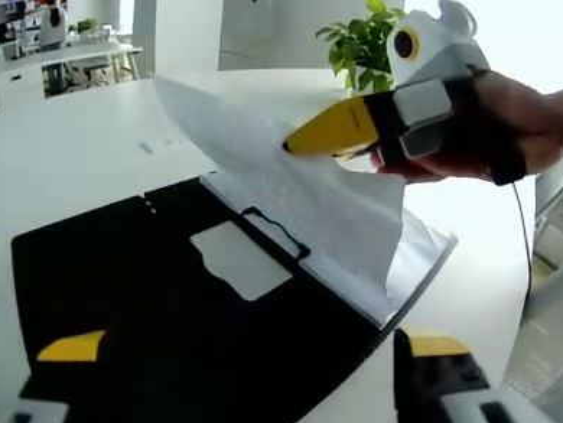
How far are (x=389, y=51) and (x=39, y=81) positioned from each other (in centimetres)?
232.3

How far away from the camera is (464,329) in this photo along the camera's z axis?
0.847ft

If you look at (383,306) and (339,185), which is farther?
(383,306)

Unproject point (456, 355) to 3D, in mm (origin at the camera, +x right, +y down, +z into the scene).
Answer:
(59, 48, 81)

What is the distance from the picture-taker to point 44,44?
2.77 meters

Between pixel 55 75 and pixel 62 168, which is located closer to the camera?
pixel 62 168

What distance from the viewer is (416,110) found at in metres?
0.15

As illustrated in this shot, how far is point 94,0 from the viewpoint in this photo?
4.77 metres

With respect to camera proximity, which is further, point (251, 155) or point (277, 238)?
point (277, 238)

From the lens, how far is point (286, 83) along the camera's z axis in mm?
1069

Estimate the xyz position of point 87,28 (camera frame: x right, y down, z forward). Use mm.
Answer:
(-3204, -3085, 3655)

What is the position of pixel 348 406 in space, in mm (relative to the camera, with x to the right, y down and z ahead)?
(54, 147, 192)

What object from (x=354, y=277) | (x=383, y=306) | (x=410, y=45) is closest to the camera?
(x=410, y=45)

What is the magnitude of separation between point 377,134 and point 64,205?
378 millimetres

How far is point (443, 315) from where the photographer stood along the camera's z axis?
10.75 inches

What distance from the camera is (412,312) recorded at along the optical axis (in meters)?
0.28

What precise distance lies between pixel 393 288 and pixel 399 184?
165 mm

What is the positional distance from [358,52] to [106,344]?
3.092 ft

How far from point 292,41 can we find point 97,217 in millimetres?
3104

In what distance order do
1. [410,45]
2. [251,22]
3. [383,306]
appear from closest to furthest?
[410,45]
[383,306]
[251,22]

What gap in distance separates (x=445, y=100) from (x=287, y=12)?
3280 millimetres

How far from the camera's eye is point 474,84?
0.16 m

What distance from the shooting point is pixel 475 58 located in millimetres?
168
